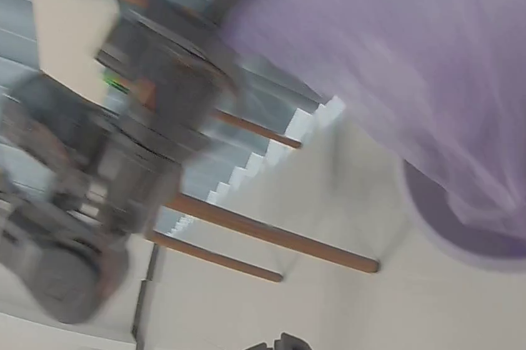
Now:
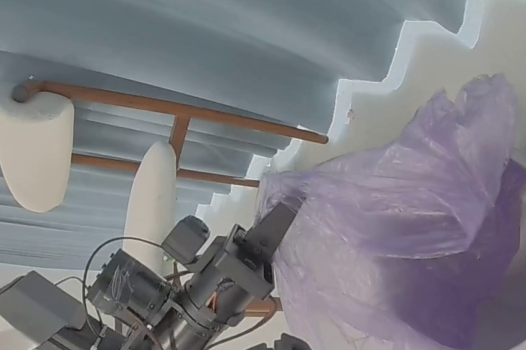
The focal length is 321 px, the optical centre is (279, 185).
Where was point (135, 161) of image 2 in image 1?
hidden
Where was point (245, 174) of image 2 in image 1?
[286, 130]
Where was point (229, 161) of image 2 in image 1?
[269, 114]
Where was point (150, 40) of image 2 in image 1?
out of view
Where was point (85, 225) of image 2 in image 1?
hidden
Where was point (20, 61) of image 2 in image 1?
out of view
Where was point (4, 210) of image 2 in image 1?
hidden
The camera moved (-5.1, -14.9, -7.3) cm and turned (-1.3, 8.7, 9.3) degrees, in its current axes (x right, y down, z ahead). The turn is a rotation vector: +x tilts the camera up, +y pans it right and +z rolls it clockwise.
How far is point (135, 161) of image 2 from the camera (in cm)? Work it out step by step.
Same point in image 1: hidden, so can't triangulate
Estimated depth ≈ 88.3 cm
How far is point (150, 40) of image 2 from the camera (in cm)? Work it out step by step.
Same point in image 1: out of view, so can't triangulate
Estimated depth ≈ 55.6 cm
